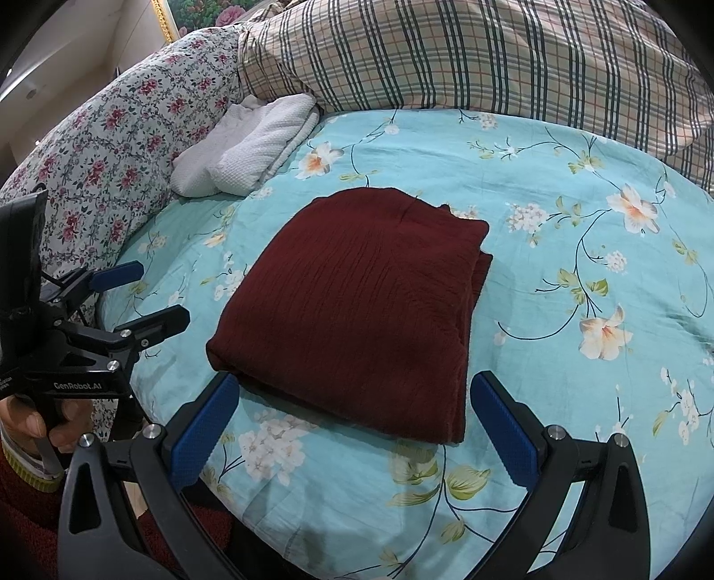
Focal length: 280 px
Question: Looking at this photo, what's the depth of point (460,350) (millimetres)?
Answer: 183 mm, roughly.

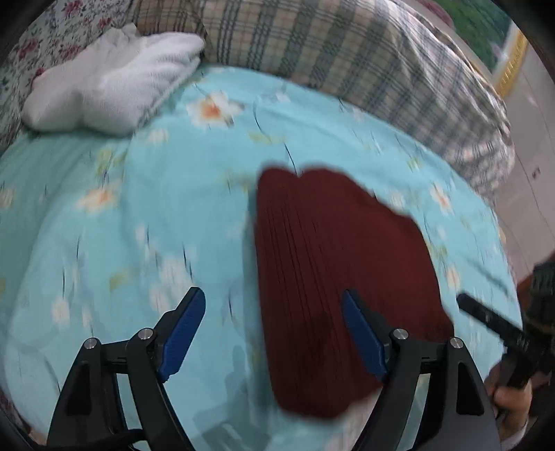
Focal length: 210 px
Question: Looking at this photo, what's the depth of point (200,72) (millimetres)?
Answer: 368 mm, roughly.

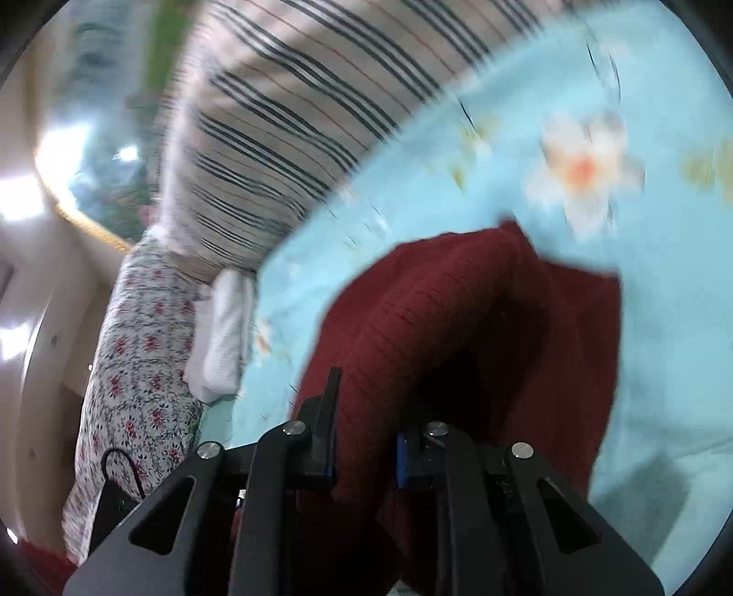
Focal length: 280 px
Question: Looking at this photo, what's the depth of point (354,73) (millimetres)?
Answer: 257 mm, roughly.

